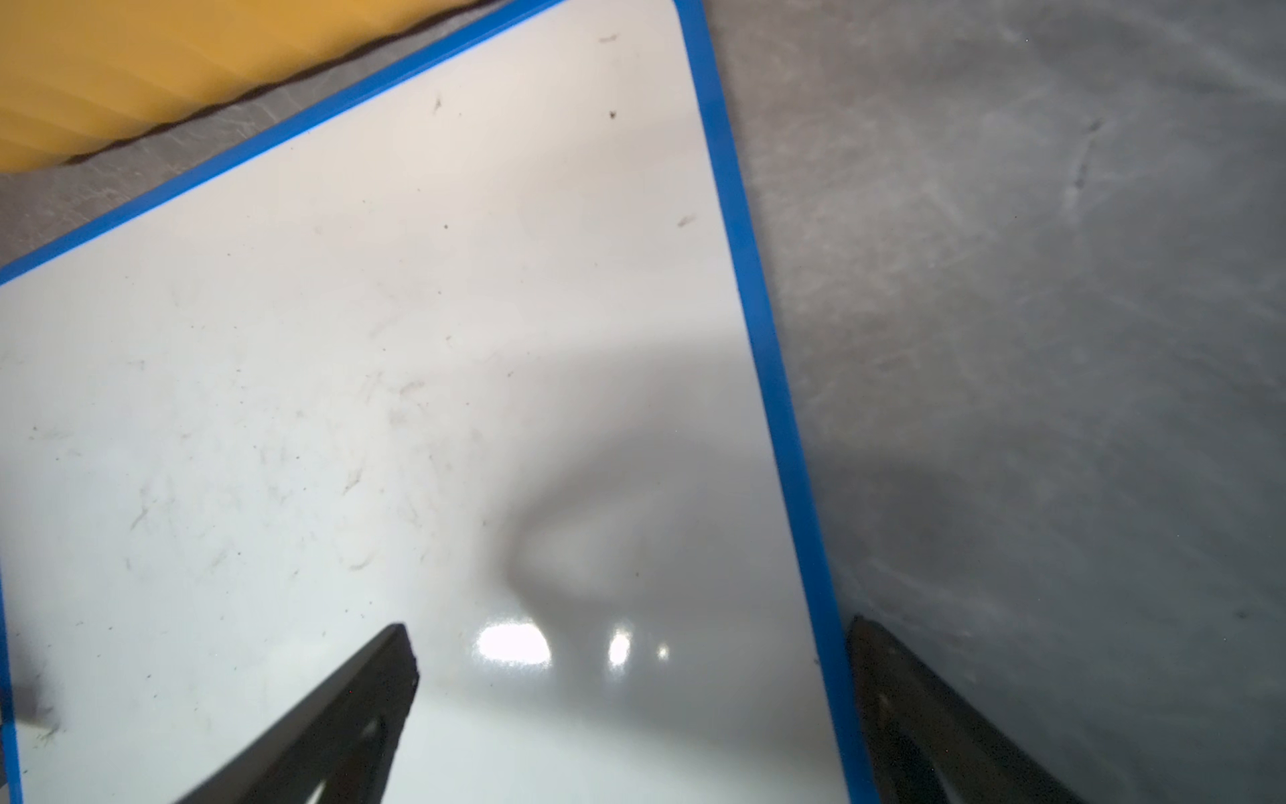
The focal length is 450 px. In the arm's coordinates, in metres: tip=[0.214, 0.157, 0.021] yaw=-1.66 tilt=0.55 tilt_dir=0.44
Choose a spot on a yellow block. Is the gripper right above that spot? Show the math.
Yellow block: pixel (109, 68)
Going straight down, the gripper lands at: (652, 618)
Gap right in the image: about -0.152 m
Gap up in the image: about 0.136 m
Image right, in the arm's axes = (cos(yaw), sin(yaw)) = (cos(-1.66), sin(-1.66)) = (-0.089, -0.996)
Image up, in the arm's axes = (-sin(yaw), cos(yaw)) = (0.996, -0.089)
Move = gap right * image right + gap up * image up = -0.152 * (-0.089, -0.996) + 0.136 * (0.996, -0.089) = (0.149, 0.139) m
Target = tip + move = (0.214, 0.157) + (0.149, 0.139) = (0.363, 0.296) m
Length of the move = sqrt(0.149^2 + 0.139^2) = 0.204 m
Lined up (within 0.02 m)? 0.204 >= 0.02, so no
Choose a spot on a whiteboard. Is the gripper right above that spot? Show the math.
Whiteboard: pixel (382, 378)
Going straight down, the gripper lands at: (652, 618)
Gap right in the image: about -0.080 m
Gap up in the image: about 0.055 m
Image right, in the arm's axes = (cos(yaw), sin(yaw)) = (cos(-1.66), sin(-1.66)) = (-0.089, -0.996)
Image up, in the arm's axes = (-sin(yaw), cos(yaw)) = (0.996, -0.089)
Move = gap right * image right + gap up * image up = -0.080 * (-0.089, -0.996) + 0.055 * (0.996, -0.089) = (0.062, 0.075) m
Target = tip + move = (0.214, 0.157) + (0.062, 0.075) = (0.276, 0.232) m
Length of the move = sqrt(0.062^2 + 0.075^2) = 0.097 m
Lined up (within 0.02 m)? 0.097 >= 0.02, so no
